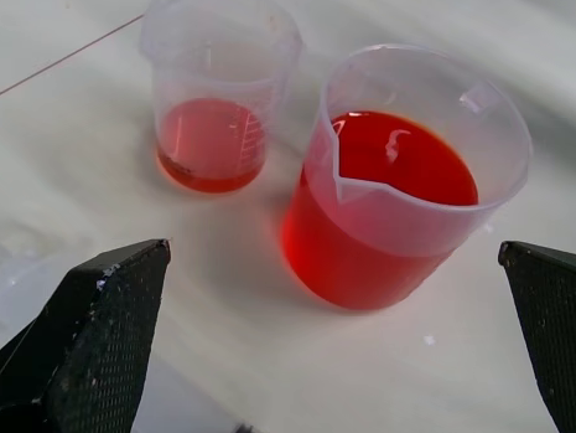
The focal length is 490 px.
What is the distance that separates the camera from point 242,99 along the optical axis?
24.2 centimetres

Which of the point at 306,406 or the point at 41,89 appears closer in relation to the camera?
the point at 306,406

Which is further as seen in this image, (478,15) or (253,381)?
(478,15)

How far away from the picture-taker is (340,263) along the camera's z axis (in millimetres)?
234

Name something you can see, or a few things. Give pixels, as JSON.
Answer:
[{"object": "narrower cup", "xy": [217, 86]}]

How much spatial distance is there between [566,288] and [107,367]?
0.238 feet

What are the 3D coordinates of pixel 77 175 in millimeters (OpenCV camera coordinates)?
(-122, -24, 283)

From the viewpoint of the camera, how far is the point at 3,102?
30.4 cm

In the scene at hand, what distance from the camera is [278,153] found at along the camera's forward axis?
314mm

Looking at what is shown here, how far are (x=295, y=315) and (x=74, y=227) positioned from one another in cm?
12.8

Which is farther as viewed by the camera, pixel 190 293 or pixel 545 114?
pixel 545 114

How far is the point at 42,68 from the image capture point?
12.82 inches

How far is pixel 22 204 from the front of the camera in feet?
0.873

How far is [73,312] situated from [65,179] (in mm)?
239

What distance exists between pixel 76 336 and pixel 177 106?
0.206 metres

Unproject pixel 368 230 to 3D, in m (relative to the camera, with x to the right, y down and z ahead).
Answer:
(0.034, 0.006, 0.207)

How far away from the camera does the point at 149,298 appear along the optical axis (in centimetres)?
8.9

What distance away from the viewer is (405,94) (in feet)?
0.802
